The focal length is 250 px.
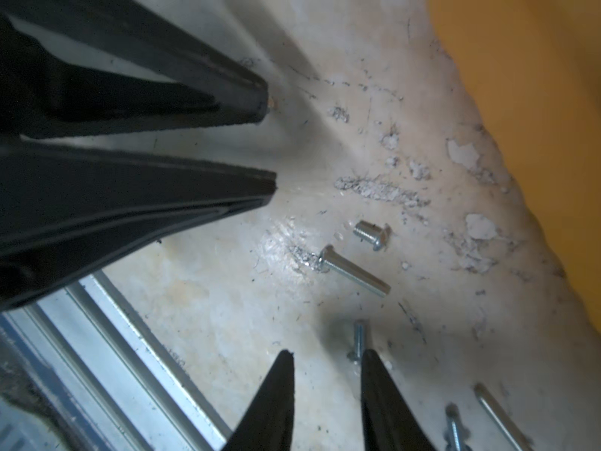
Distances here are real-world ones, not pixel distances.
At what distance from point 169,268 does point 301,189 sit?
0.08m

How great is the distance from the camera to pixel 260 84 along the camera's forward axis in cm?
7.5

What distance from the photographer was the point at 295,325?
0.12 meters

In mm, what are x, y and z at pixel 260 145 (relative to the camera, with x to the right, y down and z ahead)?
(-17, -33, 114)

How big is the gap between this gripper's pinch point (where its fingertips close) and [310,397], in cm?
3.8

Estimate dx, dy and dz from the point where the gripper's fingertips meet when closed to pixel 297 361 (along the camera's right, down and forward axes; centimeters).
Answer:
(-0.7, 1.1, 2.6)

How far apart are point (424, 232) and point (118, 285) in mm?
154

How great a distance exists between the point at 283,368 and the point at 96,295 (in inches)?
4.64

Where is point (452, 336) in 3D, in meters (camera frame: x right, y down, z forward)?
(0.065, 0.044, 0.105)

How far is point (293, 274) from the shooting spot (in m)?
0.12

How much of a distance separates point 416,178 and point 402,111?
26mm

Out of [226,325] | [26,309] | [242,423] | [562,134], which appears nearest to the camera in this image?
[242,423]

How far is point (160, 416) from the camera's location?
0.14 m

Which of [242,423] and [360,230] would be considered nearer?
[242,423]

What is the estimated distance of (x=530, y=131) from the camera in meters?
0.09

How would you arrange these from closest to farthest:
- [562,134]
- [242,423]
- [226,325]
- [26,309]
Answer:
[242,423]
[562,134]
[226,325]
[26,309]

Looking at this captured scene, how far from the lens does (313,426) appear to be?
12.3 centimetres

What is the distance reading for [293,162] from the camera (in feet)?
0.36

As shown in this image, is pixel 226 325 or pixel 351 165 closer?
pixel 351 165

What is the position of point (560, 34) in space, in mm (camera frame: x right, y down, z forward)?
(92, -63, 83)

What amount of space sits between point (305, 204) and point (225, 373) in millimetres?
90

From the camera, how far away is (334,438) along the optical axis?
0.399 feet

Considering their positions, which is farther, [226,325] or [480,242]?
[226,325]

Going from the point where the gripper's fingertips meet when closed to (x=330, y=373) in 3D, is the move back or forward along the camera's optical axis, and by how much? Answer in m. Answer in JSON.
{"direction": "forward", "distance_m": 0.023}

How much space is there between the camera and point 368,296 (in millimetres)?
111

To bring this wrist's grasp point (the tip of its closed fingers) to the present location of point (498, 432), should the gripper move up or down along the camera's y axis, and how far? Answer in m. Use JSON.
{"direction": "down", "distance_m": 0.033}

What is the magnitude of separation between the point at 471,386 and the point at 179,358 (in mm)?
139
